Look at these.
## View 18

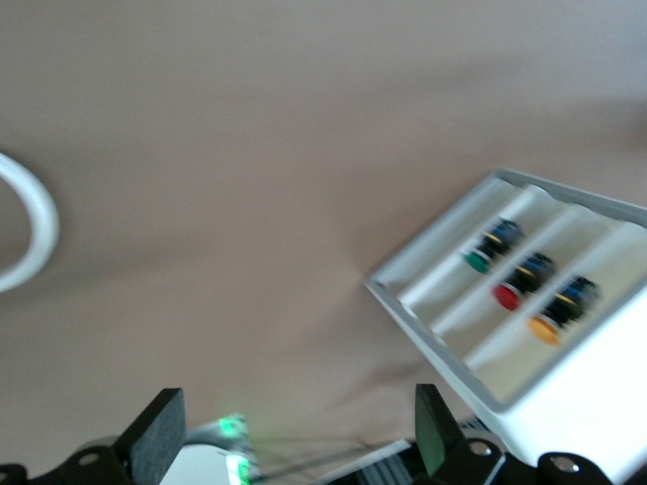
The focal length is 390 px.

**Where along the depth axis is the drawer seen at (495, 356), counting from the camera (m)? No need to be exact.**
0.43 m

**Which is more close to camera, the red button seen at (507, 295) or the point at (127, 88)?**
the point at (127, 88)

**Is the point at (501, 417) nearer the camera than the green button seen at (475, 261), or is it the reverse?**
the point at (501, 417)

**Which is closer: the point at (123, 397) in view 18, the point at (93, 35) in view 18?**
the point at (93, 35) in view 18

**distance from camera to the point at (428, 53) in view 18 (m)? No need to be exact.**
0.50 m

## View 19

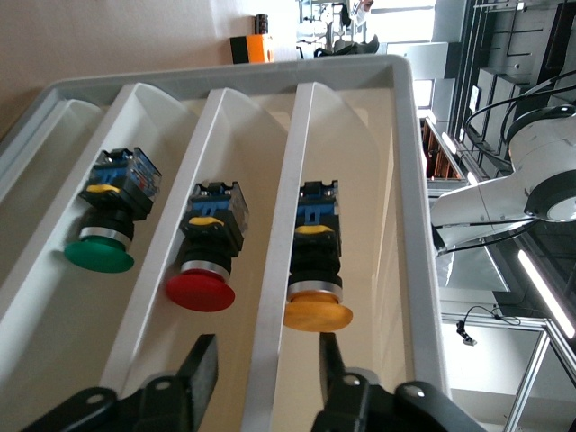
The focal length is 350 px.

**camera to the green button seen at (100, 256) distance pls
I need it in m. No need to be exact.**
0.20 m

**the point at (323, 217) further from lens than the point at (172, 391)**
yes

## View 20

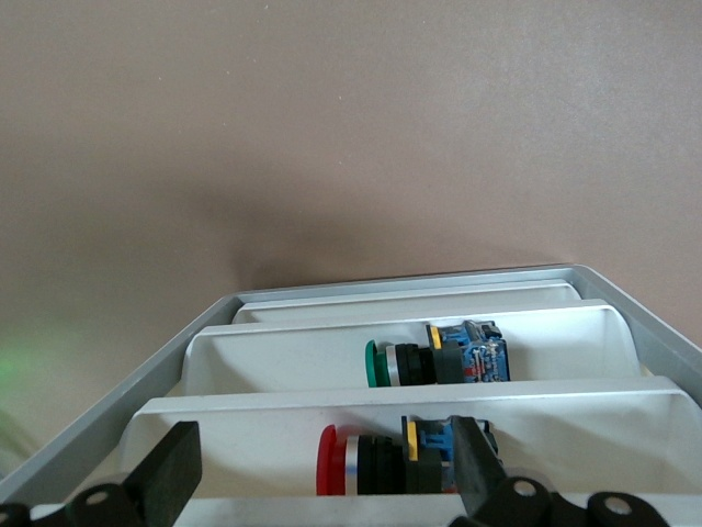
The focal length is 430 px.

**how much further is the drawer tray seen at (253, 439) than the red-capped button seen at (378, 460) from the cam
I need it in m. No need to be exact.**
0.03 m

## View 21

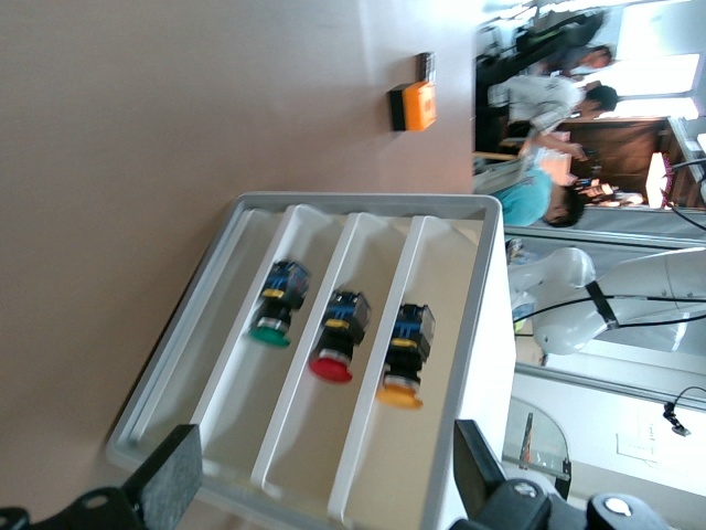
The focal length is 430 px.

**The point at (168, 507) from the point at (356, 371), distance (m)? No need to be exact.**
0.24 m

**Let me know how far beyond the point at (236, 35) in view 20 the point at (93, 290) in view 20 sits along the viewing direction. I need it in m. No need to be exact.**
0.09 m

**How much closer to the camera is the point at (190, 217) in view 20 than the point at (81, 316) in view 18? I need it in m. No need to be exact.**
0.13 m

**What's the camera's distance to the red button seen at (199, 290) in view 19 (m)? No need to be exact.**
0.18 m

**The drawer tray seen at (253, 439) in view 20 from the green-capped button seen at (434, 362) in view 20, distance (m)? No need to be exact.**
0.10 m

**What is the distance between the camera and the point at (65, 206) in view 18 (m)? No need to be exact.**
0.42 m

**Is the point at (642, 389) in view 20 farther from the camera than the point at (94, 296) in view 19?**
no

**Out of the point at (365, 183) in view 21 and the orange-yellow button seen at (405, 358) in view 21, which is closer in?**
the orange-yellow button seen at (405, 358) in view 21

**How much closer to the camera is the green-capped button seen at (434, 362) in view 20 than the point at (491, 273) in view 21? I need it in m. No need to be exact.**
0.11 m

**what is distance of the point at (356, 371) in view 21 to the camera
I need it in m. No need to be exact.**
0.35 m

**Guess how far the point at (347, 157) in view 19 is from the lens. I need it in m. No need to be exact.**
0.26 m

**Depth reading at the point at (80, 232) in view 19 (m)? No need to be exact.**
0.20 m

